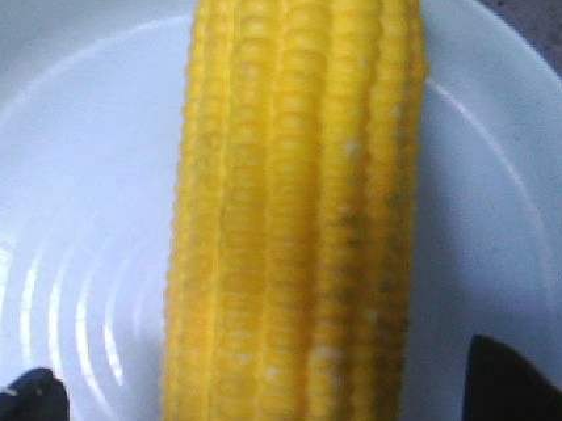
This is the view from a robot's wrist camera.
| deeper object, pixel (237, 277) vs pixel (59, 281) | pixel (59, 281) |
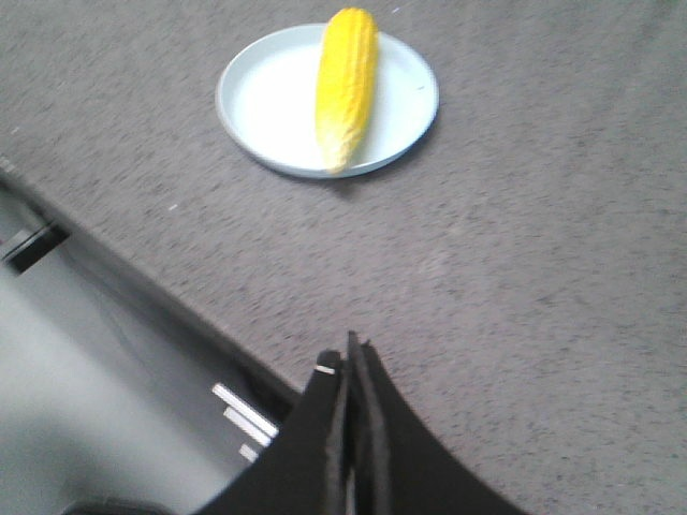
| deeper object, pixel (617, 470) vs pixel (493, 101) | pixel (493, 101) |
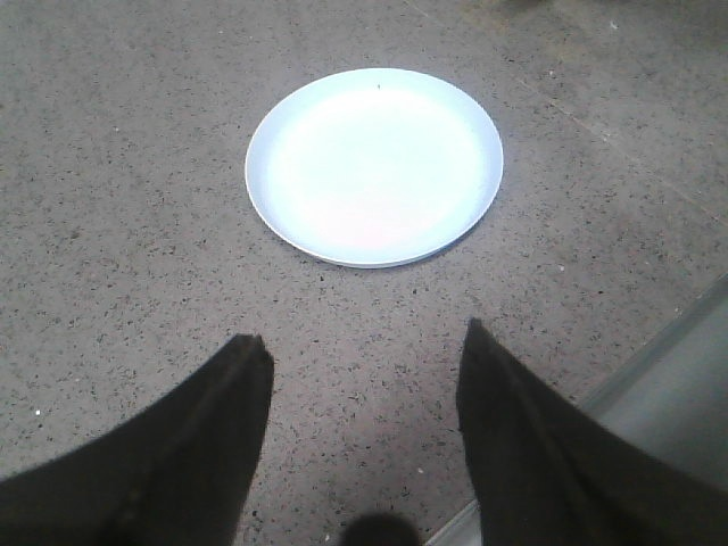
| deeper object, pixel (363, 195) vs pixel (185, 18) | pixel (185, 18) |
